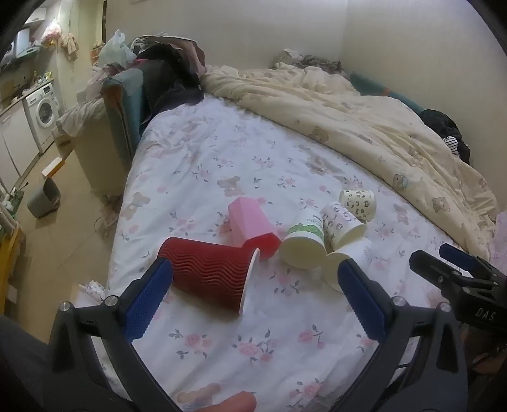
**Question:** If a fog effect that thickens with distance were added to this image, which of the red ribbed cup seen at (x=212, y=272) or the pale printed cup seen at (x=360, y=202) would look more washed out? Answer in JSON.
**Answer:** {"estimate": "the pale printed cup"}

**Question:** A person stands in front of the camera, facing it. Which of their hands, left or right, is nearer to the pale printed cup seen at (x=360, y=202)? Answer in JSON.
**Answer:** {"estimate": "left"}

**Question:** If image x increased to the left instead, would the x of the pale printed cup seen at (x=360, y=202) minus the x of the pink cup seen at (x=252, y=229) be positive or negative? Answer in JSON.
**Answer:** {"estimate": "negative"}

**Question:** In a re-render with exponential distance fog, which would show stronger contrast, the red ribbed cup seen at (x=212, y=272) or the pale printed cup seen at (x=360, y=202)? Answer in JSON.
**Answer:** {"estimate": "the red ribbed cup"}

